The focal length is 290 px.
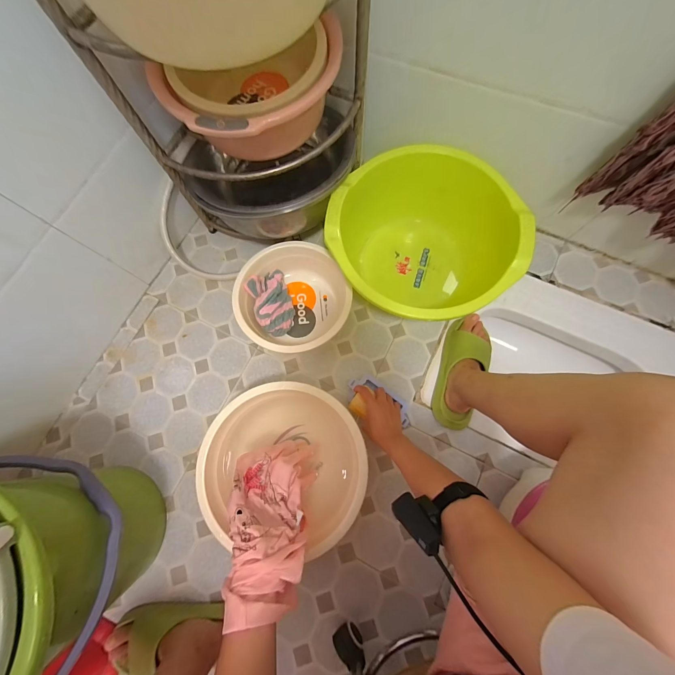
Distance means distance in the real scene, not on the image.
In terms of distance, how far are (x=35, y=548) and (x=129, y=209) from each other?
24.13 inches

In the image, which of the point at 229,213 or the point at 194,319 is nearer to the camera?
the point at 229,213

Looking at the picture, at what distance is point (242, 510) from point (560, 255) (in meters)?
0.913

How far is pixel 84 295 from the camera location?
2.110 feet

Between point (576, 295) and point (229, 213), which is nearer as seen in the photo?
point (229, 213)

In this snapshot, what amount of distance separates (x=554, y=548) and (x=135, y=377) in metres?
0.841

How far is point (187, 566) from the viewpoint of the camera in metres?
0.611

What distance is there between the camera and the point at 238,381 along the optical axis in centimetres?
71.3

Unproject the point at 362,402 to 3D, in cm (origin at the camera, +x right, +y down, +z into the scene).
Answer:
(5.6, 14.2, 63.7)

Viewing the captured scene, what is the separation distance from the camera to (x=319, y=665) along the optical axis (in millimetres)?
565

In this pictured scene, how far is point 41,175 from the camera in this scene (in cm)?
48.1

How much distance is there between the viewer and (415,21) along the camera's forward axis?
56.4 cm

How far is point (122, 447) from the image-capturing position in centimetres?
68.1

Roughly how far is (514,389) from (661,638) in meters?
0.254

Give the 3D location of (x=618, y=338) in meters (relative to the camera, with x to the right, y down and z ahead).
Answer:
(0.684, 0.003, 0.707)

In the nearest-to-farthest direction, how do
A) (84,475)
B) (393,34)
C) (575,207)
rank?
(84,475), (393,34), (575,207)

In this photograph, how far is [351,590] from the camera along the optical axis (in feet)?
1.944

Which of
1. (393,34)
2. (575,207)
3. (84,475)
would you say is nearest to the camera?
(84,475)

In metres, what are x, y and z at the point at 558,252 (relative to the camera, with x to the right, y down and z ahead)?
(0.572, -0.220, 0.751)

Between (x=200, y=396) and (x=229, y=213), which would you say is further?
(x=200, y=396)

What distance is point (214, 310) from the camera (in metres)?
0.755

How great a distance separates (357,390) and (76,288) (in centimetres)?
64.4

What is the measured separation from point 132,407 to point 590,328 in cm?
114.6
